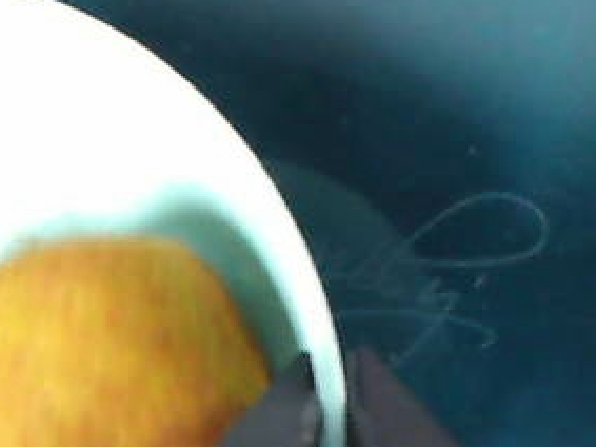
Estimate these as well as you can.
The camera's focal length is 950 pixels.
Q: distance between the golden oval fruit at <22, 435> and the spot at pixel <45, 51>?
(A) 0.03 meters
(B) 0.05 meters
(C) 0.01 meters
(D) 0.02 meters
(B)

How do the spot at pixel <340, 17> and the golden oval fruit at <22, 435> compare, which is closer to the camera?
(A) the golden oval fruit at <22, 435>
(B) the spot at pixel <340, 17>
(A)

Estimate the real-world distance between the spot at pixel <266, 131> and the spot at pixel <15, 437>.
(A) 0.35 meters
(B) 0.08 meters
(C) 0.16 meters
(B)

